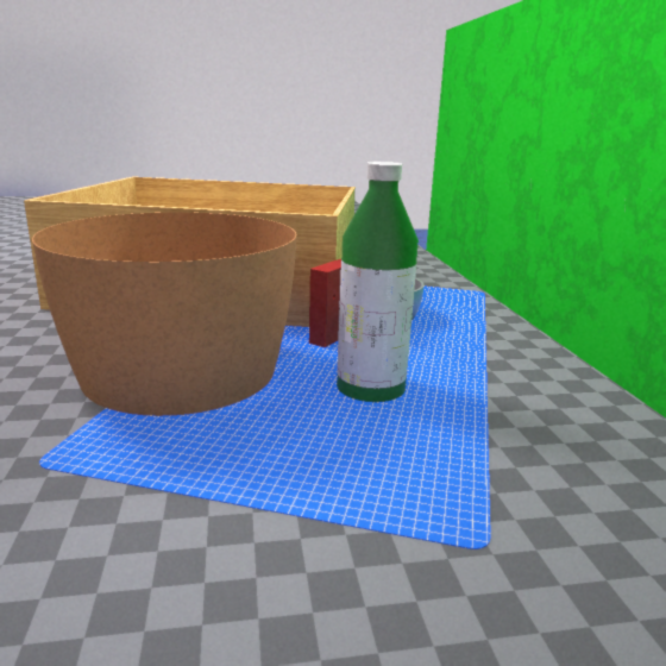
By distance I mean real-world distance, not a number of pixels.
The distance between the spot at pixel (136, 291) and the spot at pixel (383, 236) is 0.206 metres.
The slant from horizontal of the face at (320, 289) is 90 deg.
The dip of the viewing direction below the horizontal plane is 21 deg.
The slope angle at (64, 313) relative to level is 82 deg.
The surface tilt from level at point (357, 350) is 90 deg.
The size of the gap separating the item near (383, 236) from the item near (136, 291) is 0.045 metres.
